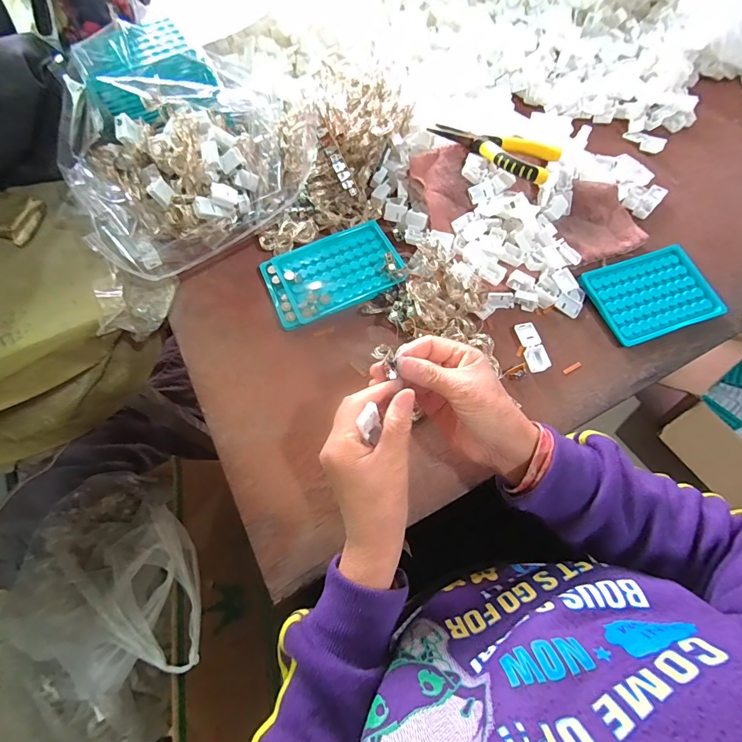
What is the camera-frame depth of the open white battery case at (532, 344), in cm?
41.2
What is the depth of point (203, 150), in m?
0.380
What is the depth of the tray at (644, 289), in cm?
43.3
